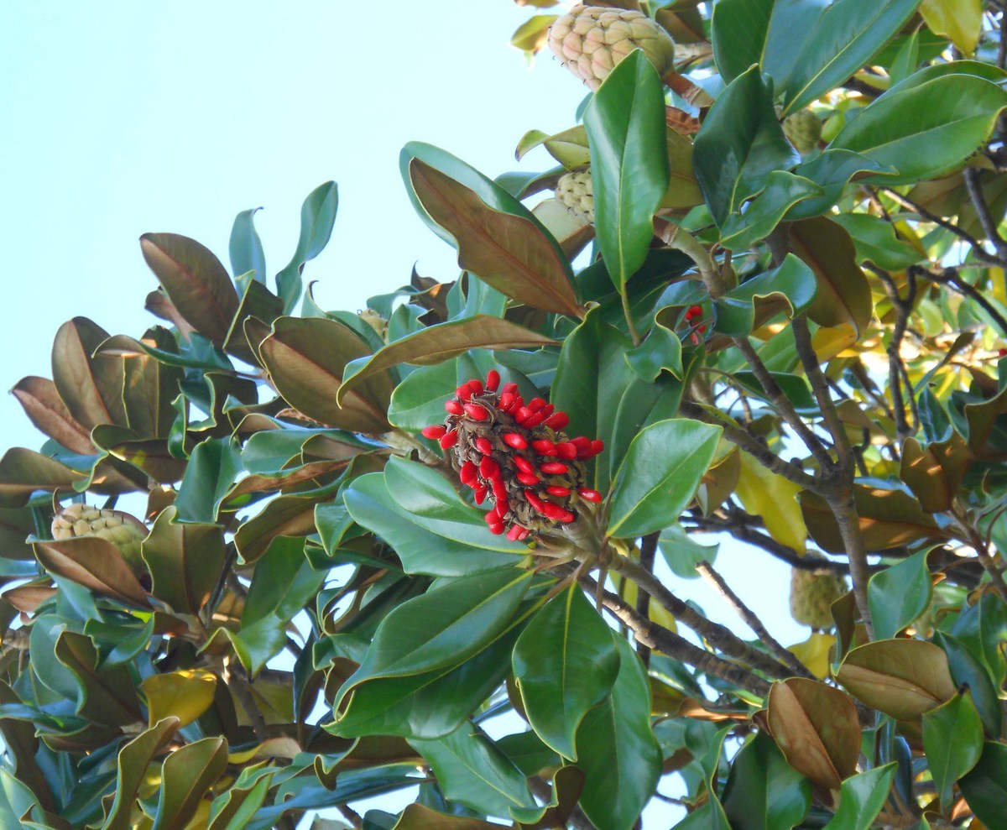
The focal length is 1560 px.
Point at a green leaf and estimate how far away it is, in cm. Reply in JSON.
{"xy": [626, 164], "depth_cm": 89.1}
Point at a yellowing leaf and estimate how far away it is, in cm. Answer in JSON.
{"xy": [772, 503], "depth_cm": 133.6}
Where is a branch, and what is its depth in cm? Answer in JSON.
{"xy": [752, 620], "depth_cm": 120.5}
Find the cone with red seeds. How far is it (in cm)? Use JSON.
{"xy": [515, 457], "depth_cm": 85.0}
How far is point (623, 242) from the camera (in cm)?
90.0
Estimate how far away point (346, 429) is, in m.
1.049
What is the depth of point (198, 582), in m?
1.139
